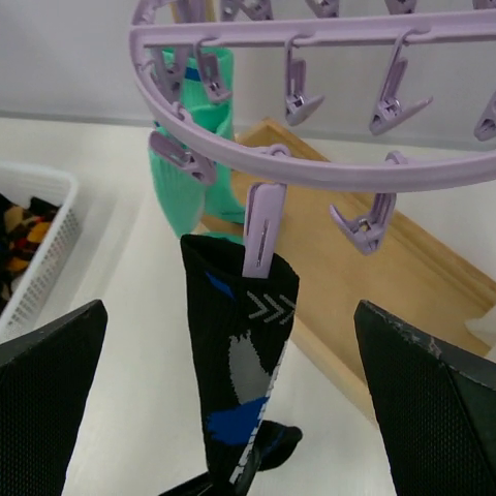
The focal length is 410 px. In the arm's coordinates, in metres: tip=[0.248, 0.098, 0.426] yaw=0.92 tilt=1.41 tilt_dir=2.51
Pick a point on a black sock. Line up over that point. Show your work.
Black sock: pixel (240, 315)
Spot straight below the gripper: (245, 366)
Gap right in the picture ≈ -0.002 m
Gap up in the picture ≈ 0.020 m
Picture right, in the arm's axes = (cos(yaw), sin(yaw)) = (cos(0.92), sin(0.92)) = (0.606, 0.796)
Picture up, in the arm's axes = (-sin(yaw), cos(yaw)) = (-0.796, 0.606)
Move = gap right × picture right + gap up × picture up = -0.002 × (0.606, 0.796) + 0.020 × (-0.796, 0.606) = (-0.017, 0.011) m
New position = tip + move = (0.248, 0.098) + (-0.017, 0.011) = (0.231, 0.109) m
Distance to move = √((-0.017)² + 0.011²) = 0.02025 m
Lined up to begin with (within 0.02 m)? 0.02025 ≥ 0.02, so no
